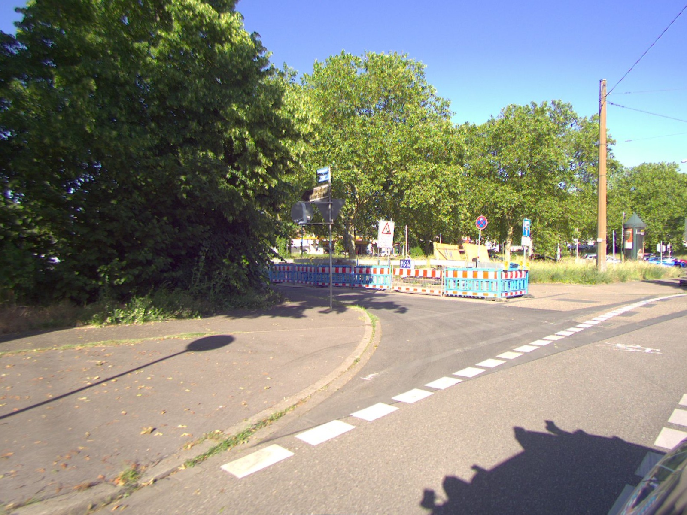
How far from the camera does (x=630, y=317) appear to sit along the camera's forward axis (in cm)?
1046

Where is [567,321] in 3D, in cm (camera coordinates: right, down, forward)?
(515, 141, 1002)

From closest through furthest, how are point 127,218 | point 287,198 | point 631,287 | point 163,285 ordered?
point 127,218 → point 163,285 → point 287,198 → point 631,287

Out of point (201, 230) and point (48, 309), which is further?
point (201, 230)

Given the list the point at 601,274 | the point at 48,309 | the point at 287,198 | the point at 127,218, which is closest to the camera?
the point at 48,309

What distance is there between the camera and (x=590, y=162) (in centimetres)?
4335

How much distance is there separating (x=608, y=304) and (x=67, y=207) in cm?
1459

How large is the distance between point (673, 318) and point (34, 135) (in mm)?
14512

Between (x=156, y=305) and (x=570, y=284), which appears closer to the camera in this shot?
(x=156, y=305)

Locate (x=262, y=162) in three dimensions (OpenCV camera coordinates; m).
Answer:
(-2.00, -2.27, 10.47)

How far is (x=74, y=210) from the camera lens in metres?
8.53

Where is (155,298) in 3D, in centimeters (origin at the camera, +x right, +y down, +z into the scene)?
(-387, 81, 865)

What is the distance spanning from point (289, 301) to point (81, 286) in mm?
5254

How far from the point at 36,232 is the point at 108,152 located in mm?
2821

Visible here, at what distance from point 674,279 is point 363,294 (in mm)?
20494

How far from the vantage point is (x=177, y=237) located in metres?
10.1

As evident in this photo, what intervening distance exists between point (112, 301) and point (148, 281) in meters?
1.44

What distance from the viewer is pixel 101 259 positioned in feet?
29.3

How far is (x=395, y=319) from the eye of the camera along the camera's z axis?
9.96 meters

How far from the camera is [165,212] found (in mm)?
9661

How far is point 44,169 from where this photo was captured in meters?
8.53

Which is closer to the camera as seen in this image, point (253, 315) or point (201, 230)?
point (253, 315)

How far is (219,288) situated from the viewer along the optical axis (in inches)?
410
